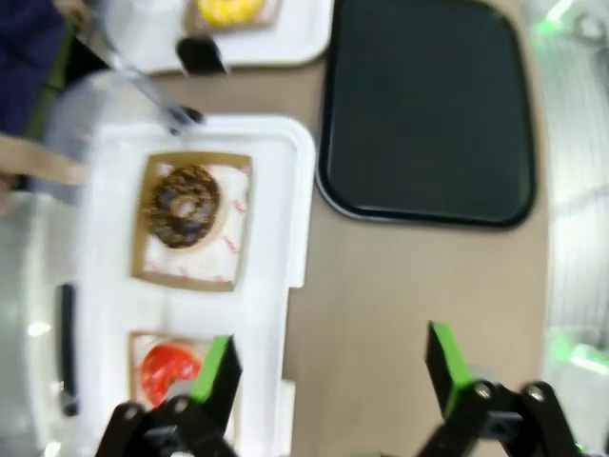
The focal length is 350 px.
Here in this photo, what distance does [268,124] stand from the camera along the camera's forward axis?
36.7cm

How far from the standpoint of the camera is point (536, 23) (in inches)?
18.22

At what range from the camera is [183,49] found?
1.163 feet

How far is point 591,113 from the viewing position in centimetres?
45.7

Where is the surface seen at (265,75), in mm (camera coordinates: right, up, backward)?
(-49, 197, -400)

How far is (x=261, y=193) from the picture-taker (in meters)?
0.376

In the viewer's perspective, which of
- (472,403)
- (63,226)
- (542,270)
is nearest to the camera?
(472,403)

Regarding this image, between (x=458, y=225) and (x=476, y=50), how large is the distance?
0.794 ft

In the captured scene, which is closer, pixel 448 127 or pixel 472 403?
pixel 472 403

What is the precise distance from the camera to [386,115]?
1.230 ft

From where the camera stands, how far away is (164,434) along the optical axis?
0.275 feet

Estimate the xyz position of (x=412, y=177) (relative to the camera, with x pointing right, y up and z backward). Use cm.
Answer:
(11.9, 6.2, -36.4)

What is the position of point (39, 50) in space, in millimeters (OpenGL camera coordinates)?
(-435, 300, -385)

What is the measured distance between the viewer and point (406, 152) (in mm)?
368

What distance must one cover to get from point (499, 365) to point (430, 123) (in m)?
0.292

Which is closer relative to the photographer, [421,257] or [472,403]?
[472,403]

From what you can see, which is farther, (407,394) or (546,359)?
(546,359)

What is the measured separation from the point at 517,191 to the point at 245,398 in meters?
0.393

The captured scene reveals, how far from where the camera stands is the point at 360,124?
0.377m

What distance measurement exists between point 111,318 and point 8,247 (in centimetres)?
32.5

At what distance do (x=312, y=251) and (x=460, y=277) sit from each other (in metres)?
0.165

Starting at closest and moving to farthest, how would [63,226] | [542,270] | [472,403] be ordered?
1. [472,403]
2. [542,270]
3. [63,226]

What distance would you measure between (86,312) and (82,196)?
0.154 meters
